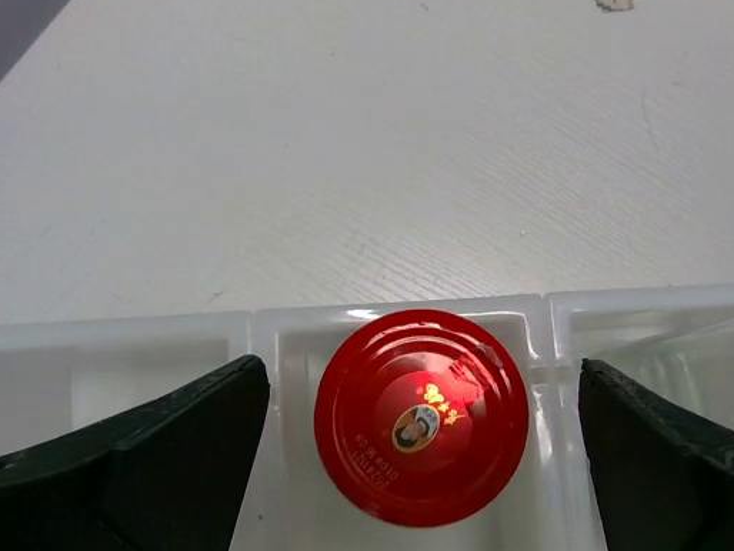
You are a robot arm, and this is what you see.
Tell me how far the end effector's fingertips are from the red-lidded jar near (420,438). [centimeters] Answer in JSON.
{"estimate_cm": 2.9}
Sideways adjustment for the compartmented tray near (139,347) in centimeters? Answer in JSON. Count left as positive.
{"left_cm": 12.5}
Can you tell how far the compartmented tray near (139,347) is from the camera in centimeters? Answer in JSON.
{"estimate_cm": 24.1}
